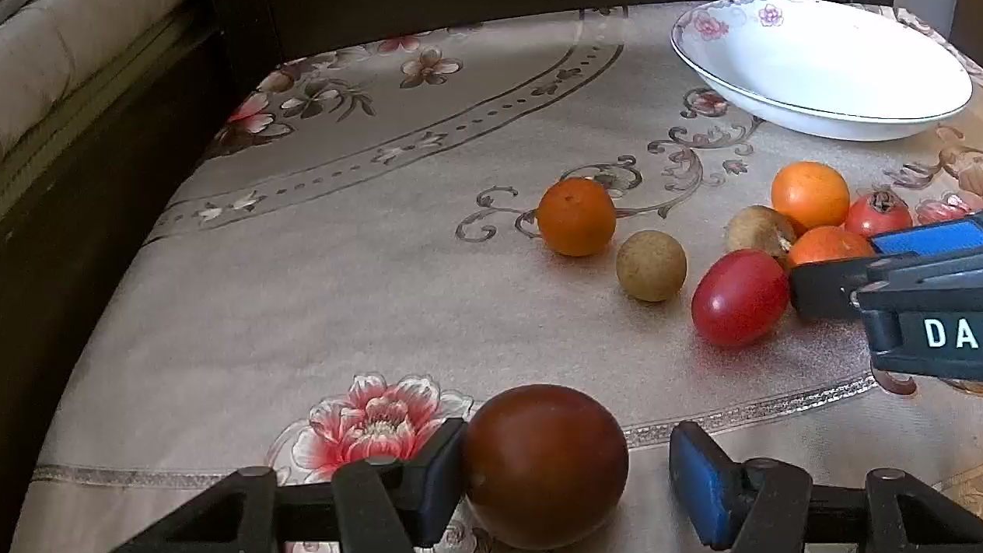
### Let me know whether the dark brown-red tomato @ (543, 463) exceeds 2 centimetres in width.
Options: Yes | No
Yes

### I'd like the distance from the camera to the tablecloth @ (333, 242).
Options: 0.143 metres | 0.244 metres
0.244 metres

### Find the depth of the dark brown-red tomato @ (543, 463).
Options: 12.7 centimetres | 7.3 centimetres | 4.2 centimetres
12.7 centimetres

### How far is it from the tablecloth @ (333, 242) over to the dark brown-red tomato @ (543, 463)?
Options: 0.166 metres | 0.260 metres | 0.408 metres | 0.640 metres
0.166 metres

